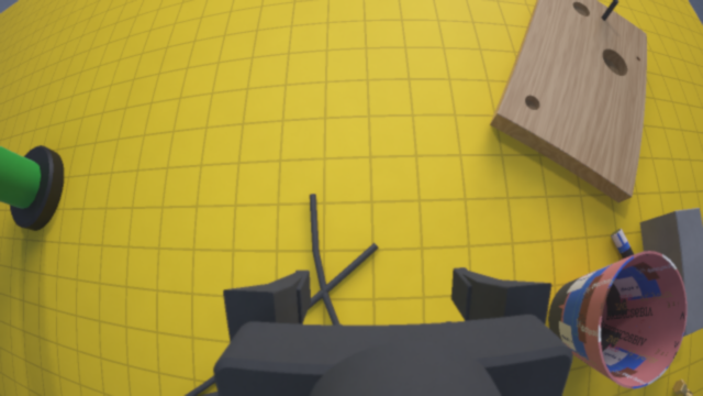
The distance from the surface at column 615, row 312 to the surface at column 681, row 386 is 128mm.
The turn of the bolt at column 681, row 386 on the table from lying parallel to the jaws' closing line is 37 degrees.
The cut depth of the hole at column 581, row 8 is 7mm.
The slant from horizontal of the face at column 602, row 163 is 0 degrees.
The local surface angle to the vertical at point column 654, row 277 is 8 degrees.
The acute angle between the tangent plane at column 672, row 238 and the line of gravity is 0 degrees.
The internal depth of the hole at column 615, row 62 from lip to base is 15mm.
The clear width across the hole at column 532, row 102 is 13mm.
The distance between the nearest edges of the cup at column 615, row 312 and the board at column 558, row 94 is 69mm.
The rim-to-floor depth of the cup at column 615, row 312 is 74mm.
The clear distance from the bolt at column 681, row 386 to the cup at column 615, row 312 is 121mm.
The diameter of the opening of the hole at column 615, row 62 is 31mm.
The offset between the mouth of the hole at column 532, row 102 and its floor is 7mm.
